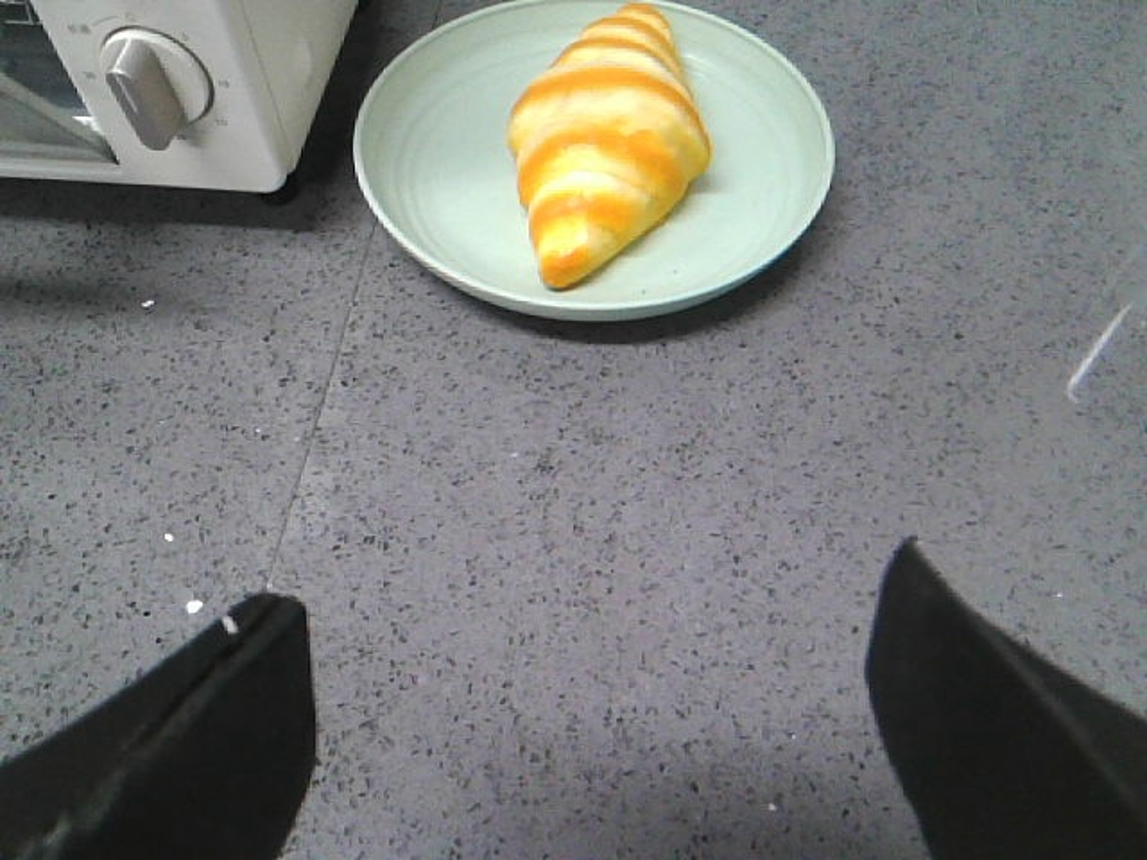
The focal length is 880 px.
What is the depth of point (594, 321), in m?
0.346
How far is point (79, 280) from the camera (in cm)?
35.5
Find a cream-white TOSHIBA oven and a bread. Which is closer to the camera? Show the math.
Cream-white TOSHIBA oven: at (189, 94), depth: about 30.4 cm
Bread: at (606, 138), depth: about 33.9 cm
Comparison: 30.4 < 33.9
Closer to the camera: cream-white TOSHIBA oven
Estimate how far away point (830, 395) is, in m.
0.326
